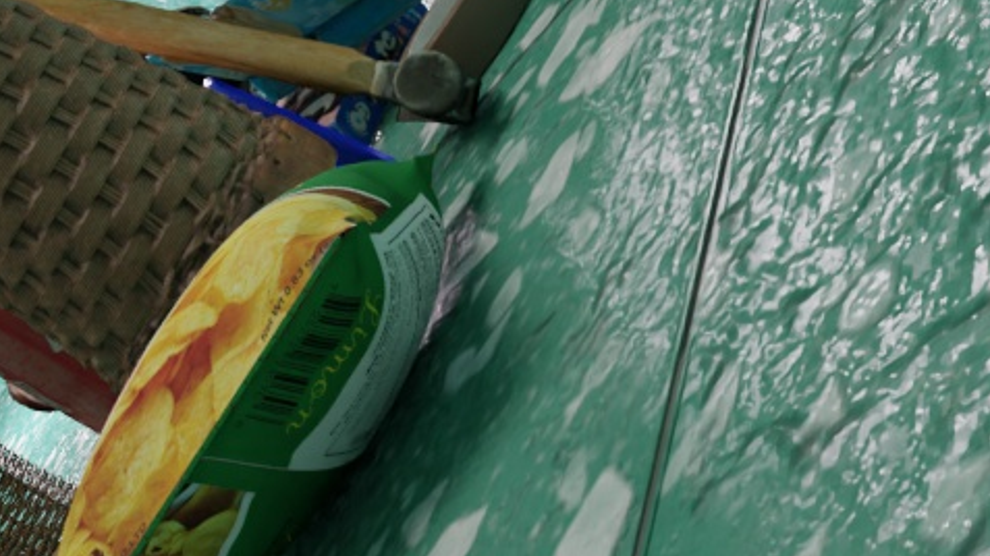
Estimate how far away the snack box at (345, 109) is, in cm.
124.2
